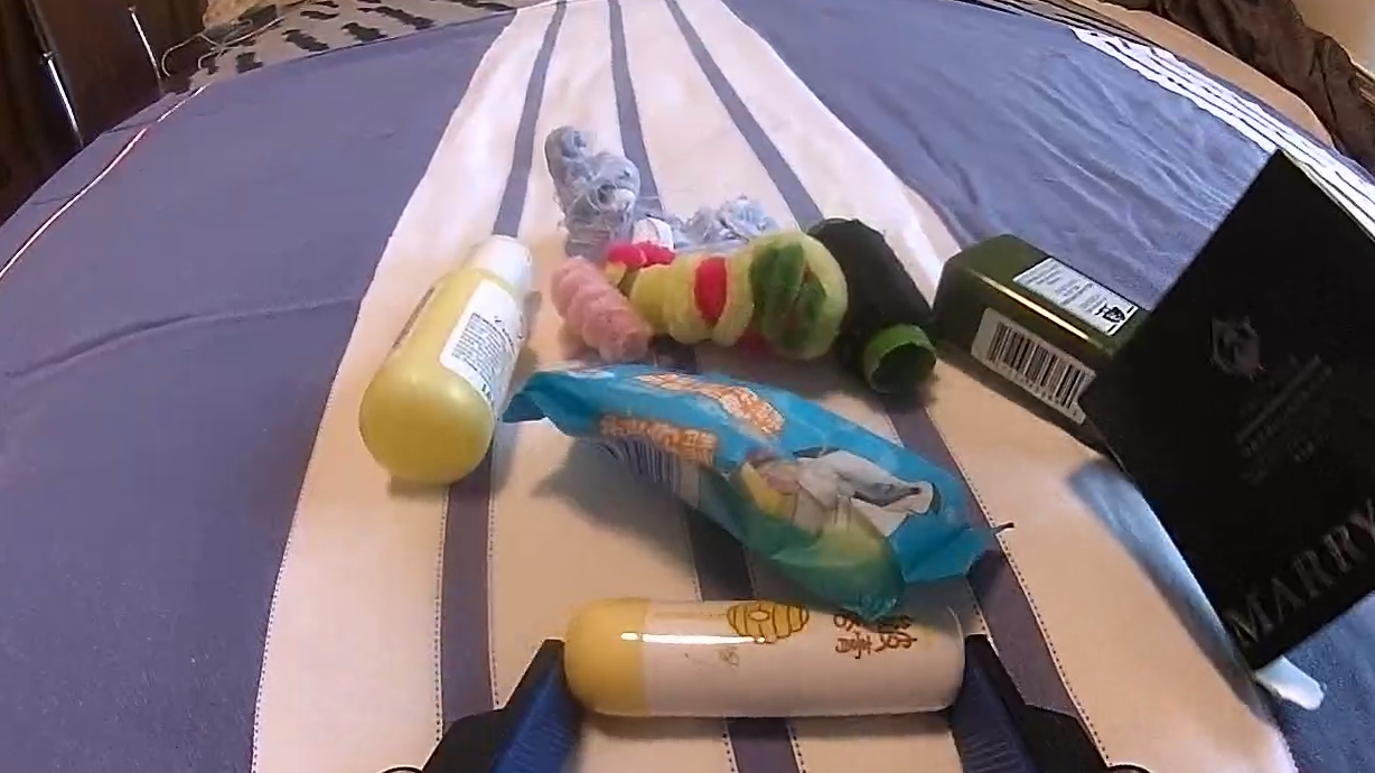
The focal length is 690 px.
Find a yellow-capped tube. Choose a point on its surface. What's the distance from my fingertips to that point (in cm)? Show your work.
Where the fingertips would meet: pixel (765, 657), depth ≈ 13.1 cm
Yellow-capped tube: pixel (638, 657), depth ≈ 10.5 cm
Forward = object depth - fingertip depth = 10.5 - 13.1 = -2.6 cm
Right of the fingertips ≈ -2.0 cm
Down from the fingertips ≈ -0.6 cm
Distance = √(forward² + right² + down²) = √((-2.6)² + (-2.0)² + (-0.6)²) = 3.3 cm
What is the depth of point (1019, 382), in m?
0.166
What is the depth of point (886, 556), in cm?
10.5
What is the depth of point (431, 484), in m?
0.145
